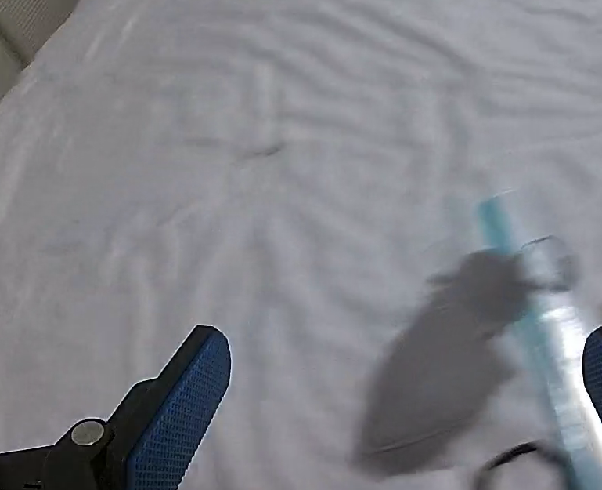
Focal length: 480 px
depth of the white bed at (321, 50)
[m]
The white bed at (321, 50) appears at a camera distance of 0.455 m.
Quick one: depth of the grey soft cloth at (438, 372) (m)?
In this image, the depth of the grey soft cloth at (438, 372) is roughly 0.290 m.
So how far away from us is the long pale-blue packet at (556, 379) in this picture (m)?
The long pale-blue packet at (556, 379) has a depth from the camera of 0.257 m.
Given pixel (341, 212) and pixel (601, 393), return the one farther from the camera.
Of the two, pixel (341, 212) and pixel (601, 393), the farther is pixel (341, 212).
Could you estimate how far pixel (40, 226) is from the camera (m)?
The camera sees pixel (40, 226) at a depth of 0.466 m.
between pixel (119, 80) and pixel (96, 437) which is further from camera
Between pixel (119, 80) and pixel (96, 437), the object deeper in the scene is pixel (119, 80).
